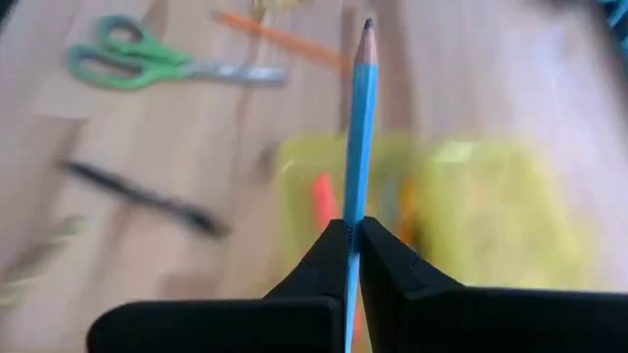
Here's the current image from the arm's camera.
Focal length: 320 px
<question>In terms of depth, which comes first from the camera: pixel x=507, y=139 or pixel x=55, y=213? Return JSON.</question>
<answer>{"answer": "pixel x=55, y=213"}</answer>
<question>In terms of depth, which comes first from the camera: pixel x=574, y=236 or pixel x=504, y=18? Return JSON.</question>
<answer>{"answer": "pixel x=574, y=236"}</answer>
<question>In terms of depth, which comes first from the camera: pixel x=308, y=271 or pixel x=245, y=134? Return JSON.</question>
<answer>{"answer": "pixel x=308, y=271"}</answer>
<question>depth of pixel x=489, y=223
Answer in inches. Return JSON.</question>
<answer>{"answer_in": 11.9}</answer>
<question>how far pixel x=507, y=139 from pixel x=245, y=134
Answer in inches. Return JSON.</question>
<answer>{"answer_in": 11.0}</answer>
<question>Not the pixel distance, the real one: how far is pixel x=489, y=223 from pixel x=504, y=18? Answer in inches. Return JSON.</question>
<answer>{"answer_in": 12.0}</answer>
